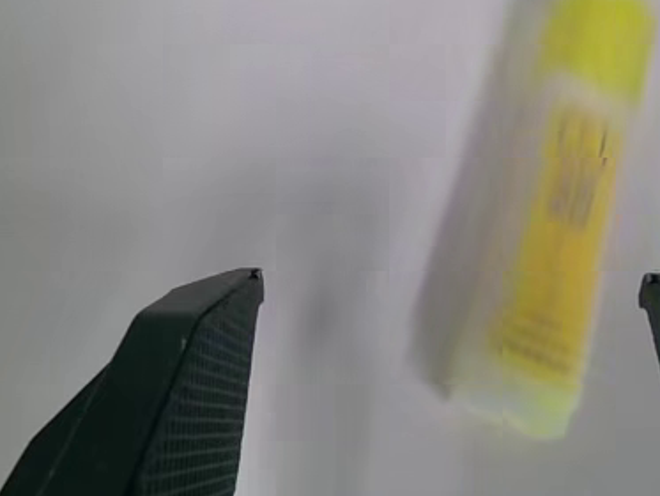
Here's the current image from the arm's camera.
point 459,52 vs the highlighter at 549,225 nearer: the highlighter at 549,225
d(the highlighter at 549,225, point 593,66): 5 centimetres
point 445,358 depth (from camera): 16 centimetres
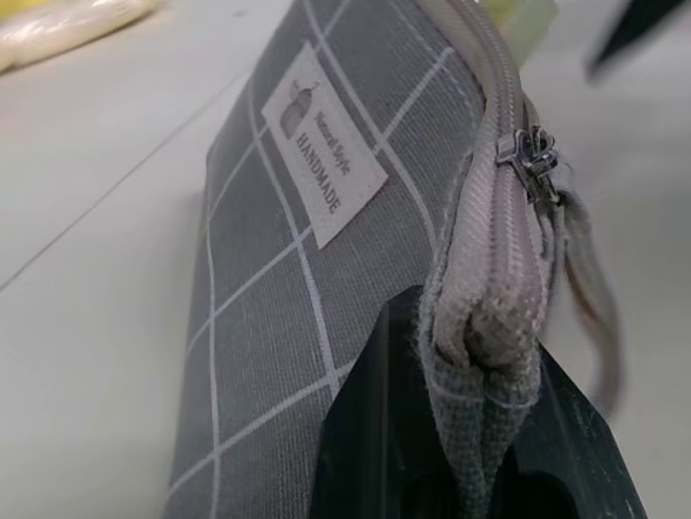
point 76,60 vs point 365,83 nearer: point 365,83
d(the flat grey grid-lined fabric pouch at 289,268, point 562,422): 9 centimetres
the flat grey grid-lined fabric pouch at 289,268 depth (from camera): 15 centimetres
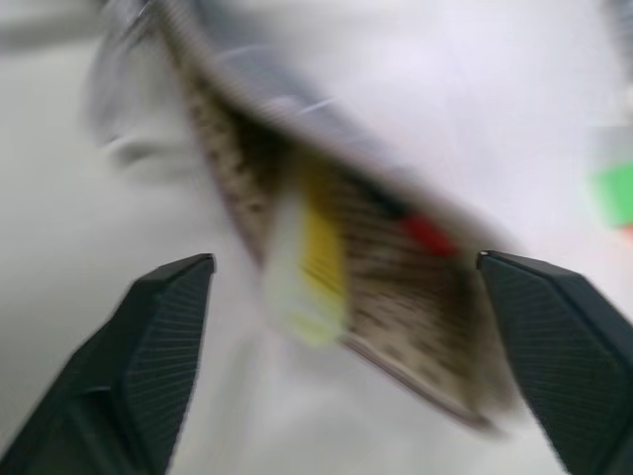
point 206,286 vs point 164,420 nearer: point 164,420
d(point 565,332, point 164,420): 7 centimetres
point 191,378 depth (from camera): 8 centimetres
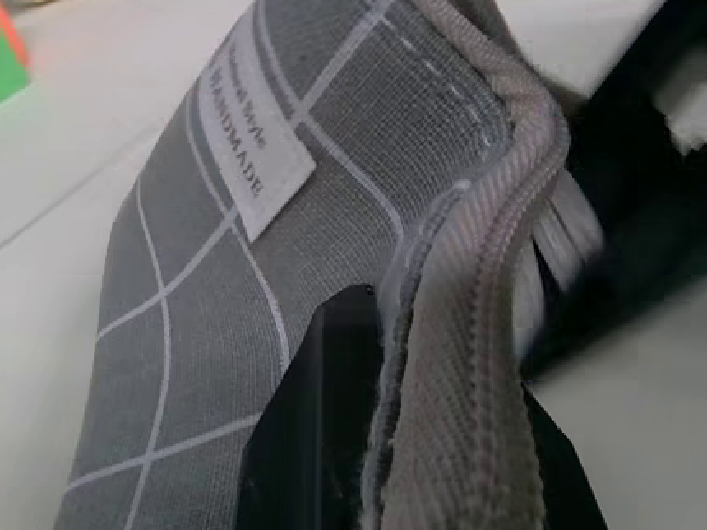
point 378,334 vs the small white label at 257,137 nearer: point 378,334
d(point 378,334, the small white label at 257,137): 7 centimetres
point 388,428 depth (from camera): 6 centimetres
